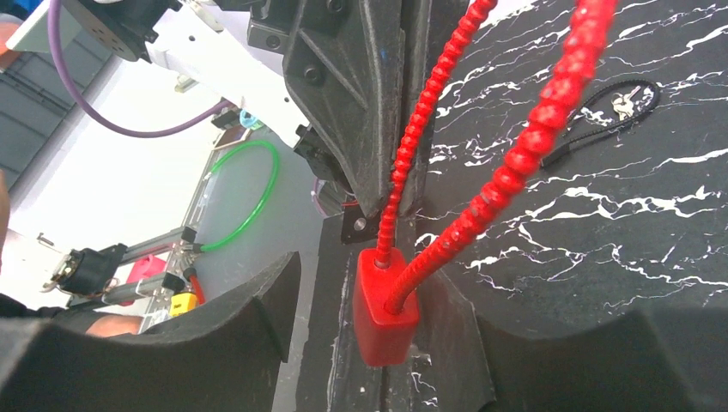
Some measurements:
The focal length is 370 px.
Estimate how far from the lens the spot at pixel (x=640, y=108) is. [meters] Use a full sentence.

Seen from the camera, the spot at pixel (x=640, y=108) lies at a depth of 0.381 m.

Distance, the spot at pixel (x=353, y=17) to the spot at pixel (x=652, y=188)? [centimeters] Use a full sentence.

The distance of the spot at pixel (x=353, y=17) from the spot at pixel (x=652, y=188) is about 33.9 cm.

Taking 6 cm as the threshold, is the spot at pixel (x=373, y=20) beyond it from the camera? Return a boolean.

True

